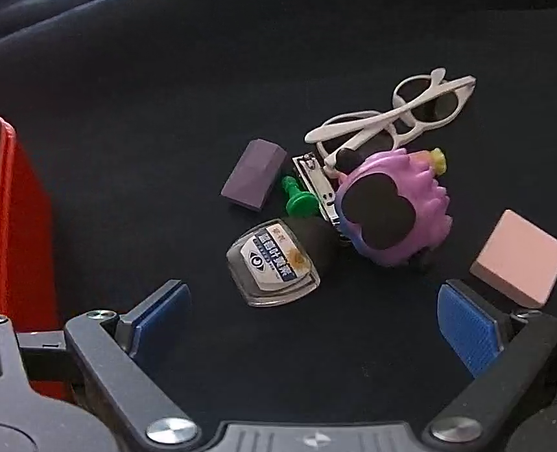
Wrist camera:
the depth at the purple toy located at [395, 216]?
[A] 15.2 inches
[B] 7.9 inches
B
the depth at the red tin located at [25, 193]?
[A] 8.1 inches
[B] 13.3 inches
A
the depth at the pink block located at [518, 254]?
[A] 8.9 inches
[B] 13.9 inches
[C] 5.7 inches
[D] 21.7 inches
A
